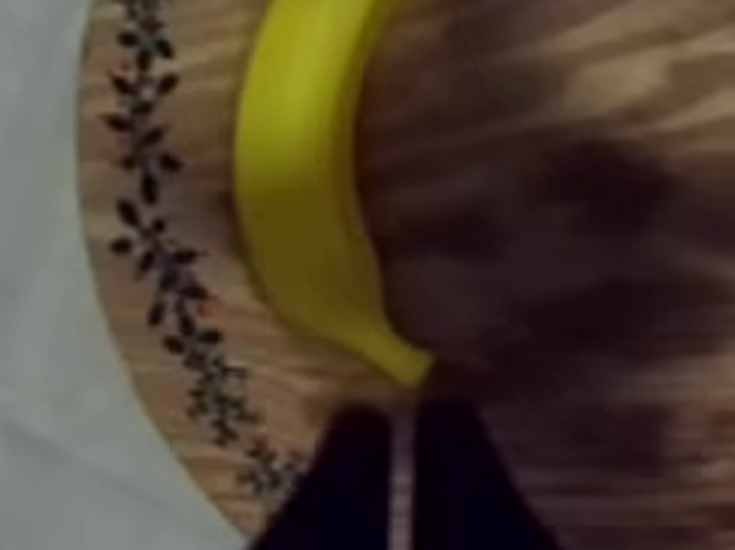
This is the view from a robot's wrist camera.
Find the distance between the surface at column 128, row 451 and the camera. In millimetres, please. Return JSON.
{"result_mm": 360}
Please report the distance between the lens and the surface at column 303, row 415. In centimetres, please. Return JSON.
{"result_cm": 33.6}
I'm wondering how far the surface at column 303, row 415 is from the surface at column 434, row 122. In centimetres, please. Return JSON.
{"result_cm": 9.1}
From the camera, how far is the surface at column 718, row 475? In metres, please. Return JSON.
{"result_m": 0.310}
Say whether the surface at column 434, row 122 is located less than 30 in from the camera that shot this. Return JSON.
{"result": true}
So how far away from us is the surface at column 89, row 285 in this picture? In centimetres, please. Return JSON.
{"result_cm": 35.7}
